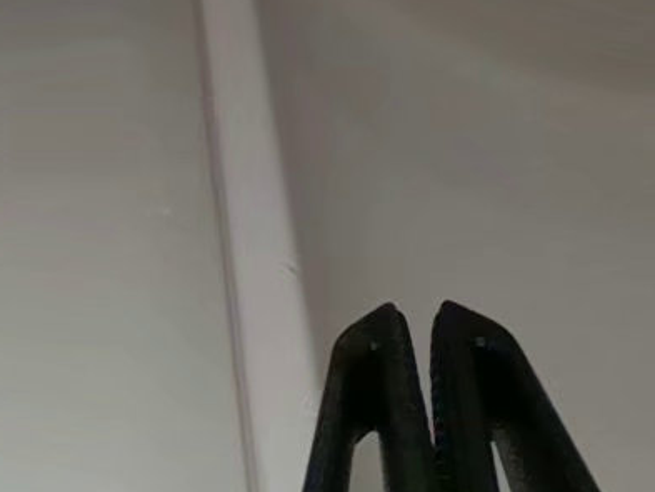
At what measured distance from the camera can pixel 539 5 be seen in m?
0.437

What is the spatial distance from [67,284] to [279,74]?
9.1 cm

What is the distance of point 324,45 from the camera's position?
1.306 ft

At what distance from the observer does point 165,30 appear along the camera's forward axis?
42.6cm

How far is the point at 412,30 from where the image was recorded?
1.419 ft

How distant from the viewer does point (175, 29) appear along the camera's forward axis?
0.426 m

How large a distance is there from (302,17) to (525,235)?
111 mm

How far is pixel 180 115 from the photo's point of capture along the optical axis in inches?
15.32

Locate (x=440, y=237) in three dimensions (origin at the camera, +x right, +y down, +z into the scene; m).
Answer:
(0.039, -0.002, 0.376)

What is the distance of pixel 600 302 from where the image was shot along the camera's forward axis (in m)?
0.386

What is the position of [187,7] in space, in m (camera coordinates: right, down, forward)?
(-0.055, -0.092, 0.436)

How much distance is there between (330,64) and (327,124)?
0.139 feet

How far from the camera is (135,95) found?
400mm

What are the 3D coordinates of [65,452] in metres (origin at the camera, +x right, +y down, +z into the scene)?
(-0.072, 0.057, 0.291)

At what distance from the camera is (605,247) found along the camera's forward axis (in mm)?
404

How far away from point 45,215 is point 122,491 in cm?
11.3
